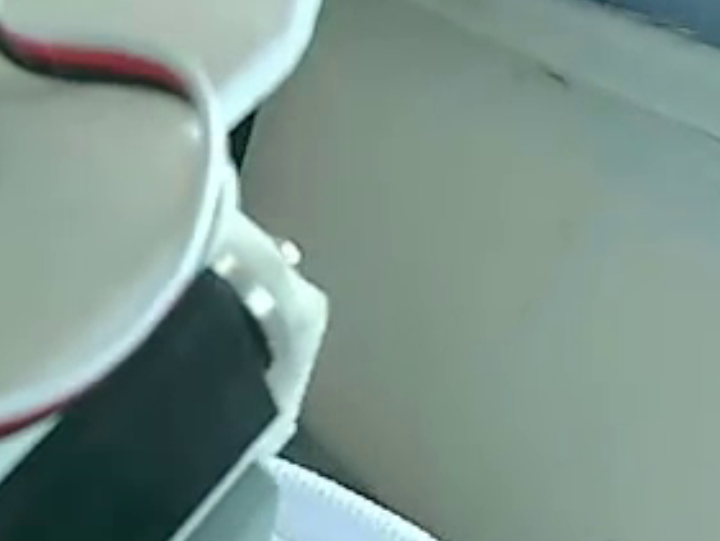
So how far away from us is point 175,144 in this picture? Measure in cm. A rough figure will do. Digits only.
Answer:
10
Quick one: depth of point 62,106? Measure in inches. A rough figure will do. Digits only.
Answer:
4
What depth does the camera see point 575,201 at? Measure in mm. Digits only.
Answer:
496
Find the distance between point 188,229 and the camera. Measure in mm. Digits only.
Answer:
100
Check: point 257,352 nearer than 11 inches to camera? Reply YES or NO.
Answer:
YES
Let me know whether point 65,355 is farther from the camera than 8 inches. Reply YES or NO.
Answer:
NO
